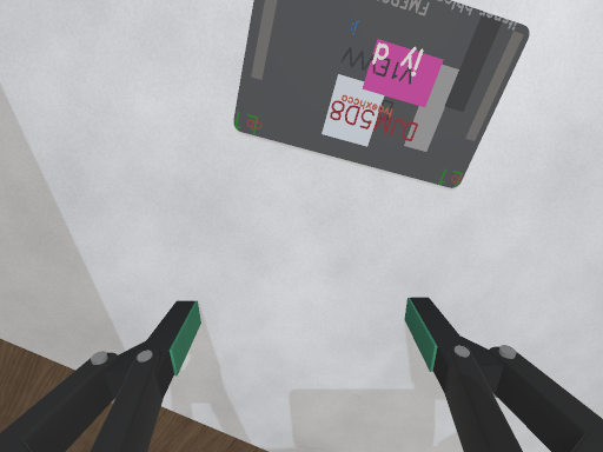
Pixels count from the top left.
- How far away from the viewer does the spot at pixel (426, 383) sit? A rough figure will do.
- The spot at pixel (426, 383) sits about 15 cm away.
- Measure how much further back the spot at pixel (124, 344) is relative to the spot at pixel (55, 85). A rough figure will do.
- Something like 4 cm.
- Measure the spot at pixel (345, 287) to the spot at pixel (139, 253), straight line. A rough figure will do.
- About 9 cm.
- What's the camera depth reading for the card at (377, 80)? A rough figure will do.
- Roughly 10 cm from the viewpoint.
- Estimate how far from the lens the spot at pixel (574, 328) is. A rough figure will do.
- Close to 14 cm.
